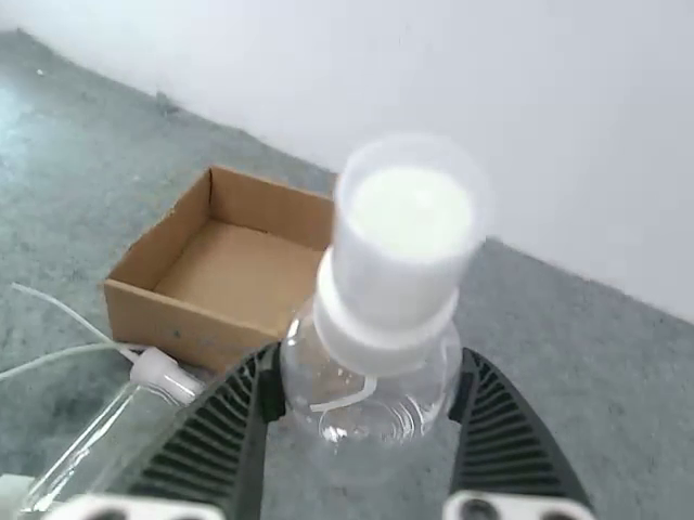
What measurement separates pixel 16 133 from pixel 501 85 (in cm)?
43.5

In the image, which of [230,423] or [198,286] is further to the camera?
[198,286]

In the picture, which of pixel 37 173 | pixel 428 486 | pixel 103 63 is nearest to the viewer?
pixel 428 486

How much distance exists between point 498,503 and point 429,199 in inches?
1.87

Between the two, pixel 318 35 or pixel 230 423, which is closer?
pixel 230 423

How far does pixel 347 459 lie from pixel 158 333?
20.2 cm

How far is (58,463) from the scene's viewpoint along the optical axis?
0.247 metres

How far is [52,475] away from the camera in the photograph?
0.794 ft

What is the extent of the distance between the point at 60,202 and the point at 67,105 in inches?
6.42

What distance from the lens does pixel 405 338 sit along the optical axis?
8.7 centimetres

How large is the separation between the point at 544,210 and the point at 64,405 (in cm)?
40.3

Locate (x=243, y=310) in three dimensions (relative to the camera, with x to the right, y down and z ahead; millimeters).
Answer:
(-80, 34, 343)

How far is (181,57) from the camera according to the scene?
53.3 cm

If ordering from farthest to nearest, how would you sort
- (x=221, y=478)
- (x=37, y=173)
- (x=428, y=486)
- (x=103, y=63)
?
(x=103, y=63) > (x=37, y=173) > (x=428, y=486) > (x=221, y=478)

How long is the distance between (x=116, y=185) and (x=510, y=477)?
1.350 feet

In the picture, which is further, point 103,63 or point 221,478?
point 103,63

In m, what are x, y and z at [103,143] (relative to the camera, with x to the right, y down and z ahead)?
(-0.234, -0.109, 0.453)

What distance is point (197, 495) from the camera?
8.2 cm

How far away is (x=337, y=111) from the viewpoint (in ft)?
1.607

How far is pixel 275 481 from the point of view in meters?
0.262

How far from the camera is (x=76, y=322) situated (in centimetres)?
30.9

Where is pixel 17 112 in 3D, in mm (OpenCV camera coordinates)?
(-327, -144, 471)

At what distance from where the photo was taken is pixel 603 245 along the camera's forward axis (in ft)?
1.493
